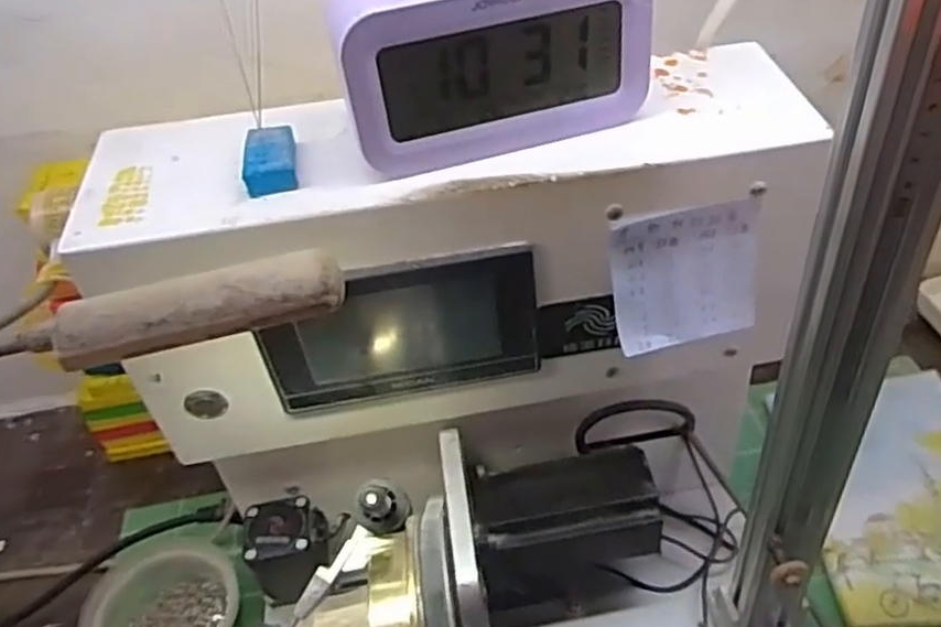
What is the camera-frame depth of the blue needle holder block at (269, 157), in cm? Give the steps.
Edge pixels: (268, 125), (268, 196)
True size across the line of sight ~ 3.2 cm
Apparent size = 196 - 125 = 71 px
Focal length ~ 810 px
Distance from the camera = focal length * true size / apparent size = 810 * 3.2 / 71 = 36.5 cm
